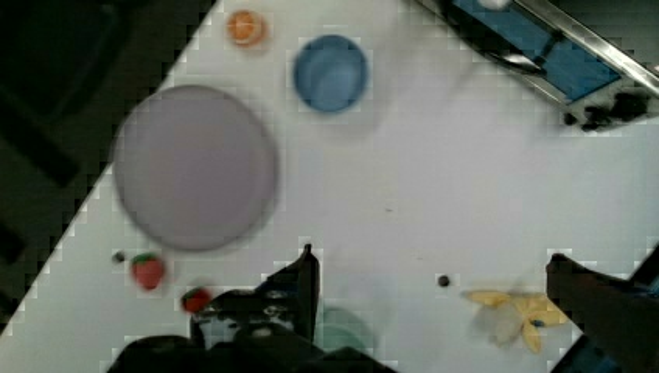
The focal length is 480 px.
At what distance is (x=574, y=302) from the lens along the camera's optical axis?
15.2 cm

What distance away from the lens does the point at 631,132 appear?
0.517 metres

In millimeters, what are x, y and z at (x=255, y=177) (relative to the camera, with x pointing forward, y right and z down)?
(557, -95, -5)

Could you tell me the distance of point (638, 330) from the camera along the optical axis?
4.72 inches

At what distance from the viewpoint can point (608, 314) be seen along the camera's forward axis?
134 millimetres

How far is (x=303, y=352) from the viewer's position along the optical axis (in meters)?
0.093

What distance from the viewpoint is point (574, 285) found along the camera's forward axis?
152mm

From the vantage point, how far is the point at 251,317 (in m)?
0.108

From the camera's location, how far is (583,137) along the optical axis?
519mm

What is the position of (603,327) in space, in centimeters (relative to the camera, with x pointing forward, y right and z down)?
(13.6, 7.5, 4.1)

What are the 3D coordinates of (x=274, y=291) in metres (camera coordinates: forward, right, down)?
(0.123, -0.016, 0.028)

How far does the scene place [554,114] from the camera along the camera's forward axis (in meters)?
0.521
